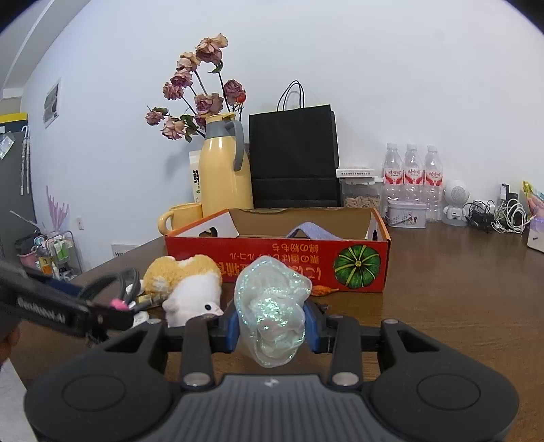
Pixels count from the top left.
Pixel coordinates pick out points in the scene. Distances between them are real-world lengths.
[INFO] point (113, 213) → point (429, 256) length: 1409 mm
[INFO] depth reading for point (453, 188): 571 mm
[INFO] depth to point (250, 118): 686 mm
